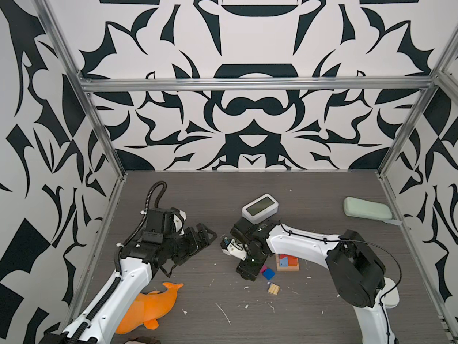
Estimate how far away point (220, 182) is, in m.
1.279
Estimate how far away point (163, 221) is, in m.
0.650
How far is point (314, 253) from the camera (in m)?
0.578
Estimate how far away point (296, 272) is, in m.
0.934
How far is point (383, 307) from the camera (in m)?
0.576
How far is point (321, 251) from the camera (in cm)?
56.1
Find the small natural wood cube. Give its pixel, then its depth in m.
(273, 289), 0.883 m
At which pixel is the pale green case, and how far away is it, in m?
(360, 207), 1.083 m
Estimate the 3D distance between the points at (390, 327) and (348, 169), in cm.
79.1
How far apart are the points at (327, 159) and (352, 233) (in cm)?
74.2
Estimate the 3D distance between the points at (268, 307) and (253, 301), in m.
0.050
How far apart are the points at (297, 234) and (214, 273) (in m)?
0.419
